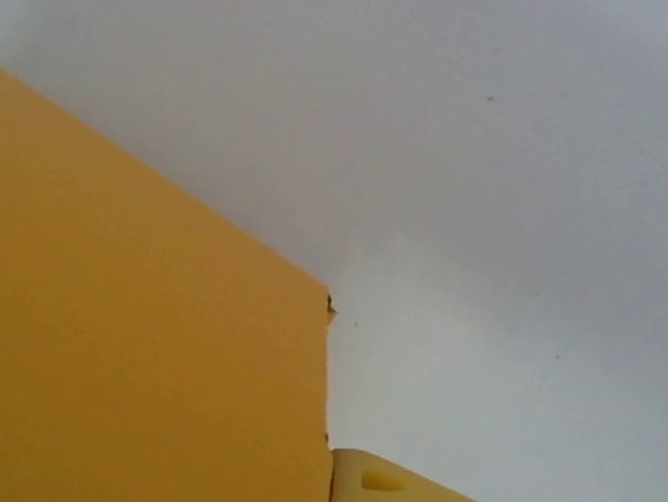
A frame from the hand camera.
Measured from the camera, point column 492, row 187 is 9.3 in away.
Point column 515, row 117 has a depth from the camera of 9.5 in.
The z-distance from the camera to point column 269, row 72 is 9.2 in.
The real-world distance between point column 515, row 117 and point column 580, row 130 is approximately 1.0 in.
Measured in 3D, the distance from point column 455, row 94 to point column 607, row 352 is 4.2 in.
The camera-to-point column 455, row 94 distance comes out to 9.4 in.
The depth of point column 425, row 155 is 9.3 in.
